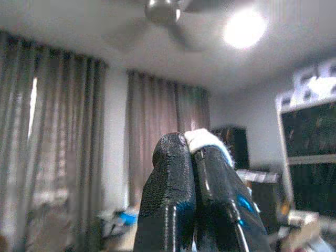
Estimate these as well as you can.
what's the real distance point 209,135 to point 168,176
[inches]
1.3

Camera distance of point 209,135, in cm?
9.2

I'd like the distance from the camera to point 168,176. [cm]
6.4

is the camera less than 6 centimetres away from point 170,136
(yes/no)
No.

